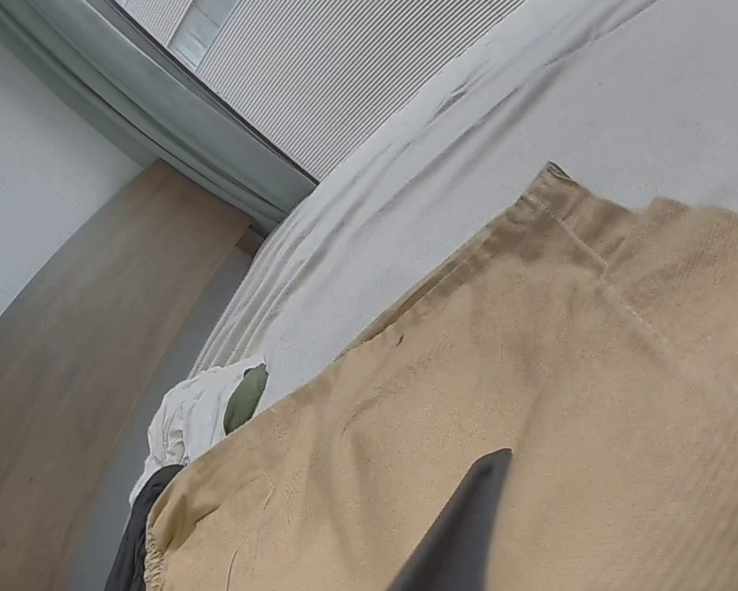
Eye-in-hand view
Is the spot at pixel (x=525, y=136) farther from the camera than the spot at pixel (x=318, y=139)? Write 1 for yes and 0 for no.

0

Give me the direct distance from the spot at pixel (x=340, y=69) to the spot at pixel (x=318, y=139). In inches, please. A rough figure will do.

10 in

How far is the spot at pixel (x=187, y=393) from where the picture was taken in inches? A rough figure will do.

24 in

distance from camera to the spot at pixel (x=176, y=228) in inches? A rough figure will do.

50 in

Could you work out the distance between the spot at pixel (x=176, y=228) and the spot at pixel (x=525, y=136) in inches? A rough figure will do.

48 in

For this image, determine the depth of the spot at pixel (x=177, y=435). In inches, please. A rough figure will do.

22 in

